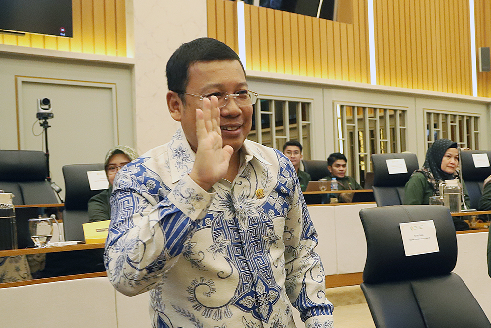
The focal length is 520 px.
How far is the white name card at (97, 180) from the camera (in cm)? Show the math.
Edge pixels: (88, 180), (107, 180)
Physical size ≈ 13.1 cm
Apparent size = 107 - 88 = 19 px
Depth = focal length · physical size / apparent size = 520 · 13.1 / 19 = 358.5 cm
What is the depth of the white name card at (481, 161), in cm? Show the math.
Edge pixels: (473, 160), (488, 160)
Physical size ≈ 14.8 cm
Apparent size = 488 - 473 = 15 px
Depth = focal length · physical size / apparent size = 520 · 14.8 / 15 = 513.1 cm
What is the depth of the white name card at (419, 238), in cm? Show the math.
Edge pixels: (402, 240), (436, 234)
Physical size ≈ 13.2 cm
Apparent size = √((436 - 402)² + (240 - 234)²) = 35 px
Depth = focal length · physical size / apparent size = 520 · 13.2 / 35 = 196.1 cm
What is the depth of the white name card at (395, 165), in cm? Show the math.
Edge pixels: (387, 166), (406, 166)
Physical size ≈ 16.9 cm
Apparent size = 406 - 387 = 19 px
Depth = focal length · physical size / apparent size = 520 · 16.9 / 19 = 462.5 cm
